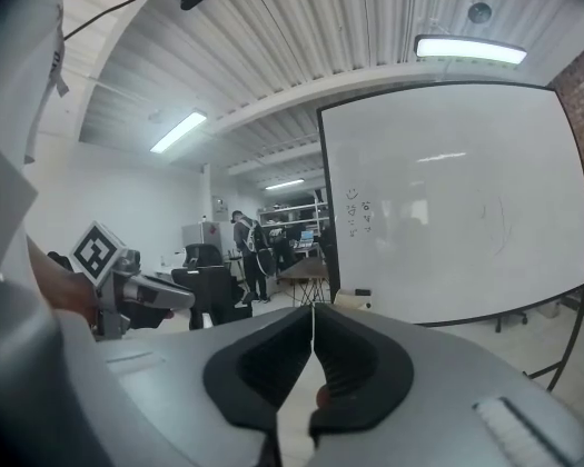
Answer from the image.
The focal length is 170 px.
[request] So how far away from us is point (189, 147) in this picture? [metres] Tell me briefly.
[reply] Depth: 2.43 m.
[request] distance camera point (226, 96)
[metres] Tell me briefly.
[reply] Roughly 1.62 m.
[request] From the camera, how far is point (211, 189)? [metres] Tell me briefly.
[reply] 3.53 m.
